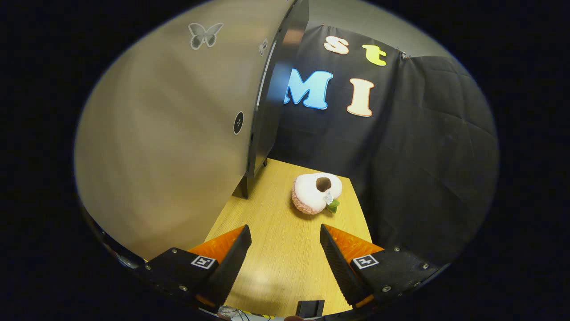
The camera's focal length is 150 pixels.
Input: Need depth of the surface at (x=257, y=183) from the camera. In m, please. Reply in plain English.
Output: The distance from the camera to the surface at (x=257, y=183) is 0.522 m.
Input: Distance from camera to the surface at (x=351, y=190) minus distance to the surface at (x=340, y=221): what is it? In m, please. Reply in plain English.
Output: The front-to-back separation from the surface at (x=340, y=221) back to the surface at (x=351, y=190) is 0.197 m.
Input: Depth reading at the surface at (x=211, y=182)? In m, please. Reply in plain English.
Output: The range from the camera to the surface at (x=211, y=182) is 0.194 m.
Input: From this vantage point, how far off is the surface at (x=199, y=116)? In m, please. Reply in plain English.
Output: The distance from the camera to the surface at (x=199, y=116) is 0.124 m.
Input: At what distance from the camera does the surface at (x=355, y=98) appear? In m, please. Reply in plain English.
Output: The surface at (x=355, y=98) sits 0.712 m from the camera.
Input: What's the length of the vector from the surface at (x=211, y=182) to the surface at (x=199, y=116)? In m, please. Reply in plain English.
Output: As the crow flies, the surface at (x=211, y=182) to the surface at (x=199, y=116) is 0.115 m.
